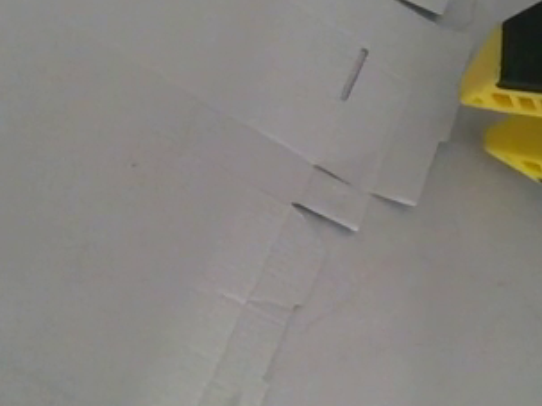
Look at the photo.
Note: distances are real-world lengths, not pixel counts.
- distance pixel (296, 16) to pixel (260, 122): 0.073m
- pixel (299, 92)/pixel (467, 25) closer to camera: Pixel (299, 92)
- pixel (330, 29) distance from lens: 0.401m
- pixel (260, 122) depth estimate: 0.365m
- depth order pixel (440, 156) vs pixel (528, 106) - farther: Pixel (440, 156)
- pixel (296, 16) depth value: 0.396m
